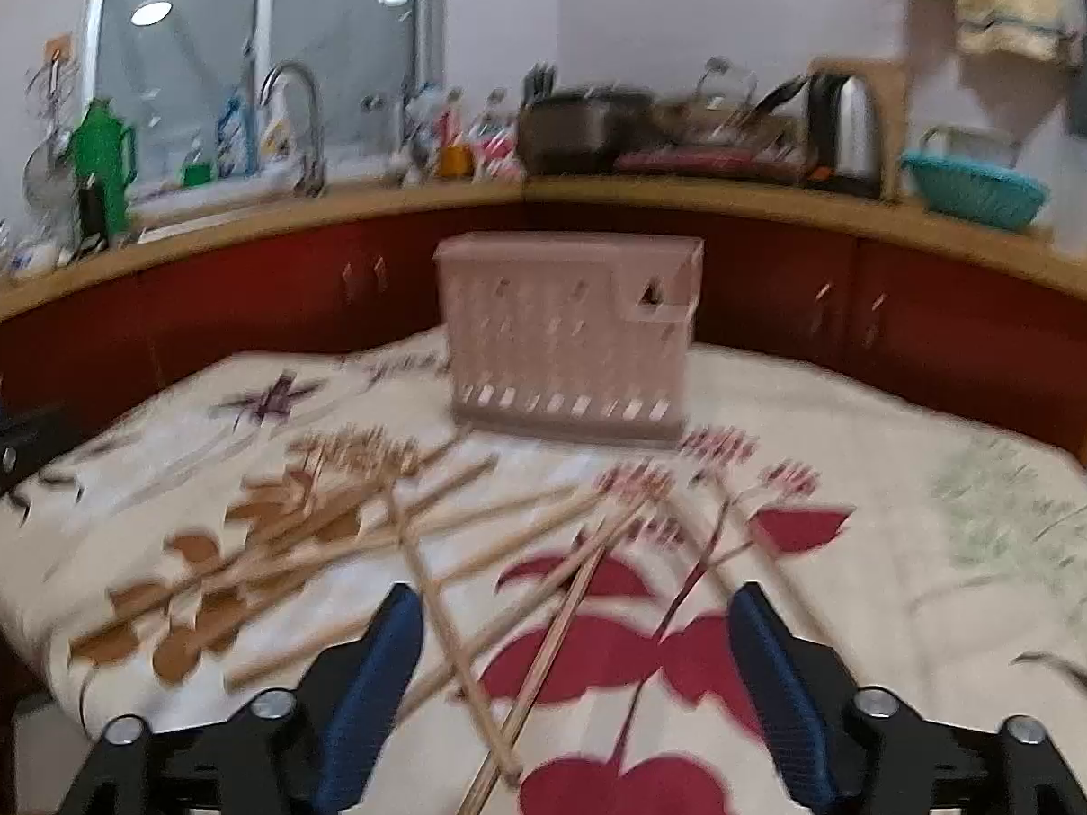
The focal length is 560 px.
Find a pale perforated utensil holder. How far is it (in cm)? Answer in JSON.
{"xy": [569, 334], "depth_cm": 38.0}
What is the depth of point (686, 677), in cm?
23.1
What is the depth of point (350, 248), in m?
0.889
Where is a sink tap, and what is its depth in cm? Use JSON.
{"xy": [315, 168], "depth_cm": 114.1}
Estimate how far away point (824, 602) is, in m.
0.266
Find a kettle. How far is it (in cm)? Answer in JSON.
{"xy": [844, 123], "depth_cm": 69.9}
